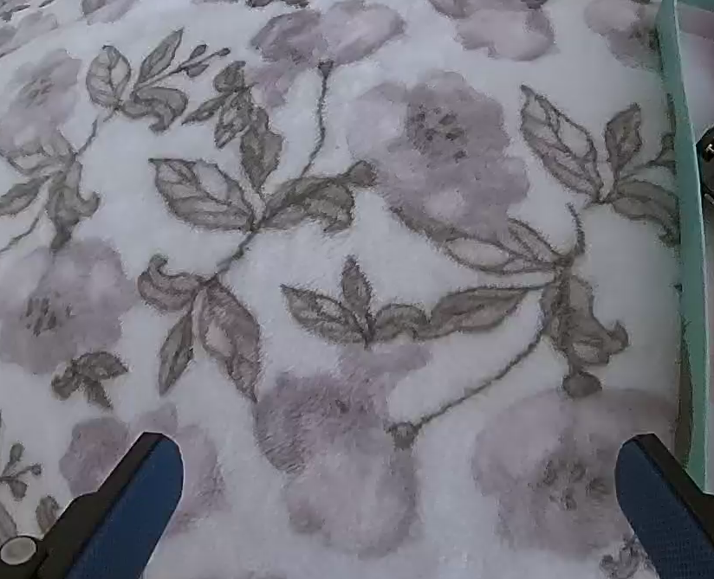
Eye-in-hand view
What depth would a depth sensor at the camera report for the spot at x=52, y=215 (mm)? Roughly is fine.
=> about 209 mm
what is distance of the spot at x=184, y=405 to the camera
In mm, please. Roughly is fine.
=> about 175 mm
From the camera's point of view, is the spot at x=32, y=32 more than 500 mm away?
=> no
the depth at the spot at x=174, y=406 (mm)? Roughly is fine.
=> about 175 mm
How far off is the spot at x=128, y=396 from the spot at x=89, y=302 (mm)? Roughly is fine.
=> about 43 mm
